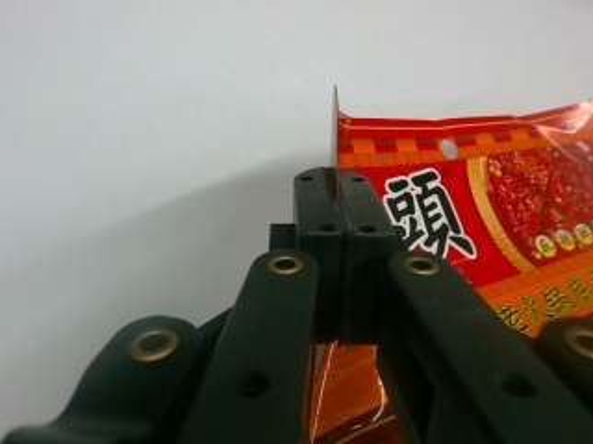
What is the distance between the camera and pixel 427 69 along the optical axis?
0.215 m

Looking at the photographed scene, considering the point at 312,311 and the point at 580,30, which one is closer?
the point at 312,311

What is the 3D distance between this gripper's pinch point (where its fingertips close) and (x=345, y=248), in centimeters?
2.4

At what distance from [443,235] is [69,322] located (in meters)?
0.115

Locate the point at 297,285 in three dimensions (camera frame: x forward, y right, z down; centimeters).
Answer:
(7.1, 0.0, 1.1)

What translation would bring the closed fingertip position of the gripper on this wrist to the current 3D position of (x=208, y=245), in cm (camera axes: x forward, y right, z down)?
(3.2, -3.6, 1.2)

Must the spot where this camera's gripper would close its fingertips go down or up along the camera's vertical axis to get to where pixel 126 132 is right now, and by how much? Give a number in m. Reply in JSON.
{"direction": "up", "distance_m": 0.030}

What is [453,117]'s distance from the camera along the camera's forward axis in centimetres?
19.8

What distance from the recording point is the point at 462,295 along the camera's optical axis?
0.067m

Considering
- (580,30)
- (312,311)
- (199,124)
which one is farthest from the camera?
(580,30)

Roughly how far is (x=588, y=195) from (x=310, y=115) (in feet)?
0.381

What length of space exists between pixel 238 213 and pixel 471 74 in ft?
0.525

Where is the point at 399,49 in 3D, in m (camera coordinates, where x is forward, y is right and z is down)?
(0.218, 0.056, -0.094)

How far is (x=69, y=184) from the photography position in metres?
0.139

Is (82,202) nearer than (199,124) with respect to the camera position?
Yes

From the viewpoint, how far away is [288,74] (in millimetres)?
189

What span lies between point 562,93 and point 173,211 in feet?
0.754

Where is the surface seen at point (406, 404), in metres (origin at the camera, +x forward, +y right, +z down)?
(0.070, 0.019, 0.032)

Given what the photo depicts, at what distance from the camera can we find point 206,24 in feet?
0.637

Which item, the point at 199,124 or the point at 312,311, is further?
the point at 199,124

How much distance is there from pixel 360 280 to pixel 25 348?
96 millimetres

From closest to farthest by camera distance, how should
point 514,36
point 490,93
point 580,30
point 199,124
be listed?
point 199,124
point 490,93
point 514,36
point 580,30

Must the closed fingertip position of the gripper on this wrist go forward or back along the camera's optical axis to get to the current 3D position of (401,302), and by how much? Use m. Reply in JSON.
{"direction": "back", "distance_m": 0.039}

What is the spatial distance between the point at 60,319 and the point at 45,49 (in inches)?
4.56

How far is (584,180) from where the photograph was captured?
0.516ft

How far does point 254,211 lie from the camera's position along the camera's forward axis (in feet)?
0.491

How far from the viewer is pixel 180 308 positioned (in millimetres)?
127
